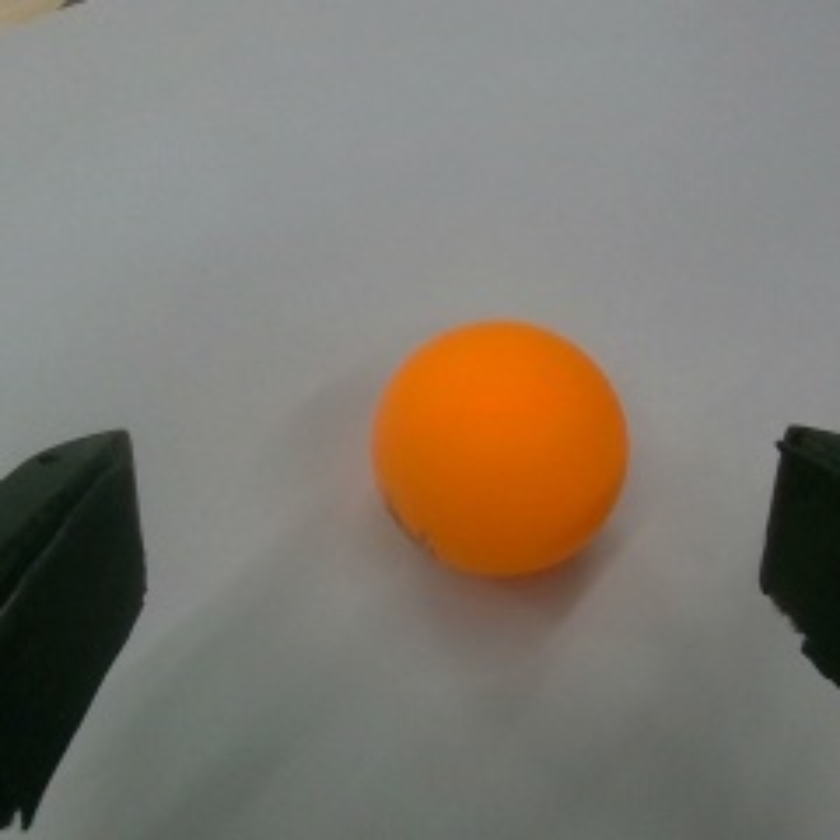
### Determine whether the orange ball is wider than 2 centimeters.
yes

